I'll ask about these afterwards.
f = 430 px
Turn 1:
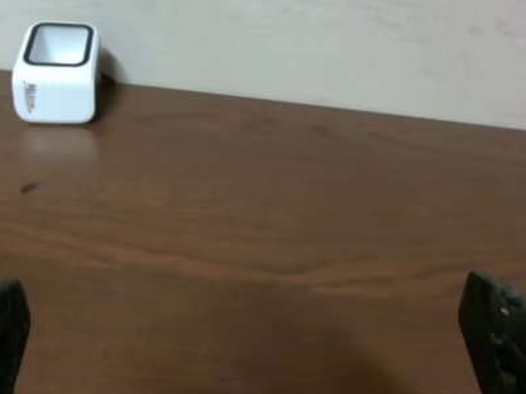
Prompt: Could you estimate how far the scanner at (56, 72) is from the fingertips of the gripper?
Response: about 0.430 metres

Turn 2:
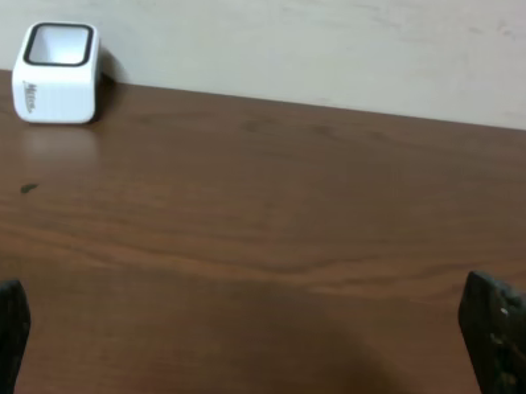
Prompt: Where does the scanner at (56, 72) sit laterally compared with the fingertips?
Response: left by 0.196 metres

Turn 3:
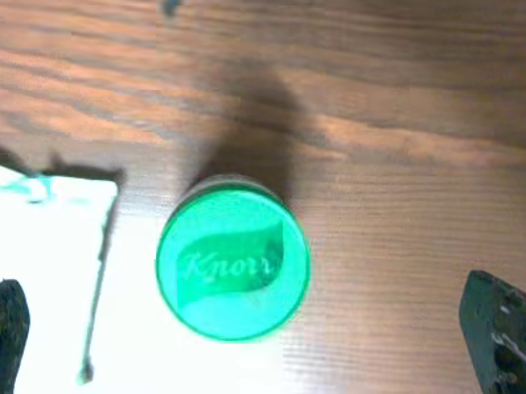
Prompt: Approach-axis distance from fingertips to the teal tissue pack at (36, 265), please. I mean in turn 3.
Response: about 0.118 metres

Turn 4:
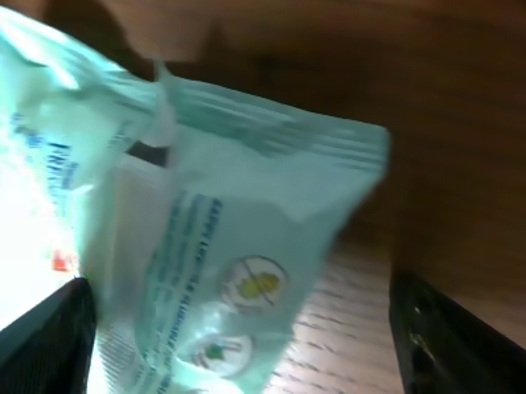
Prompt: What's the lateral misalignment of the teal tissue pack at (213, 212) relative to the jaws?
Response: left by 0.004 metres

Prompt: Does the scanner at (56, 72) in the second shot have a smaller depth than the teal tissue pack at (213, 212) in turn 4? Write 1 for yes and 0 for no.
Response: 0

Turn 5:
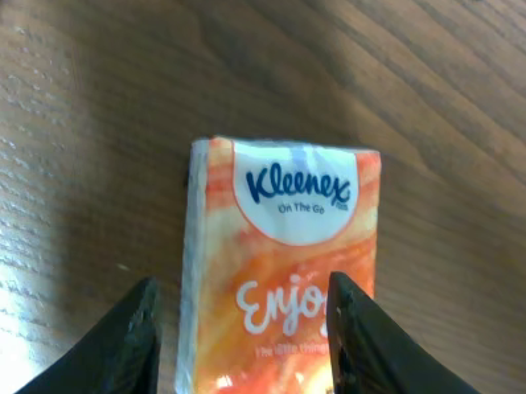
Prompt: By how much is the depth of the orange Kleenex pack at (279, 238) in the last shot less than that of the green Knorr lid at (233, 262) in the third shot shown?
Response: 0.071 metres

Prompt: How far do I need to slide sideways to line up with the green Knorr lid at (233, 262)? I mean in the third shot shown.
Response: left by 0.002 metres

